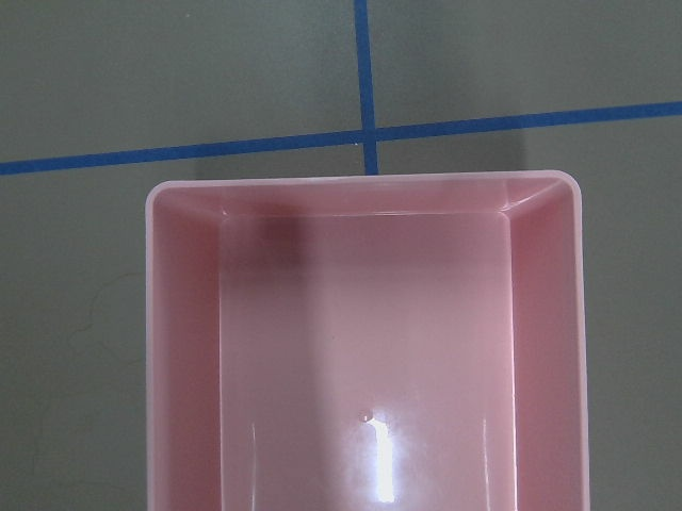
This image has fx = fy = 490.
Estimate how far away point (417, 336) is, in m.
0.37
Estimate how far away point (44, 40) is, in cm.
40.3
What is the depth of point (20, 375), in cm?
39.8
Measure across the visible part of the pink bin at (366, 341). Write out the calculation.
Physical span ≈ 24.5 cm
Edges: (148, 345), (584, 340)
Span in pixels = √((584 − 148)² + (345 − 340)²) = 436 px
